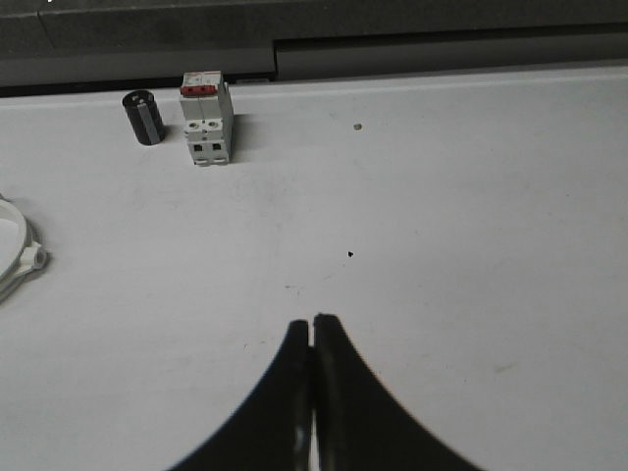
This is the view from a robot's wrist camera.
**Question:** Along the viewing direction, how far away is the spot at (15, 424)?
**Answer:** The estimated depth of the spot at (15, 424) from the camera is 31.2 cm.

**Question:** Is the spot at (64, 162) less than 70 cm out from the lens? (Y/N)
**Answer:** Y

**Question:** What distance is the spot at (346, 312) from the camera at?
**Answer:** The distance from the camera to the spot at (346, 312) is 35.5 cm.

**Question:** Which is farther away in this picture, the spot at (435, 80) or the spot at (95, 266)?
**Answer:** Between the spot at (435, 80) and the spot at (95, 266), the greater distance from the camera belongs to the spot at (435, 80).

**Question:** Depth reading at the spot at (530, 35)?
**Answer:** The spot at (530, 35) has a depth from the camera of 53.1 cm.

**Question:** If I'm looking through this camera, how far away is the spot at (519, 221)?
**Answer:** The camera is separated from the spot at (519, 221) by 40.6 cm.

**Question:** How far is the spot at (346, 312) located from the spot at (519, 221)?
**Answer:** The spot at (519, 221) lies at a distance from the spot at (346, 312) of about 17.0 cm.

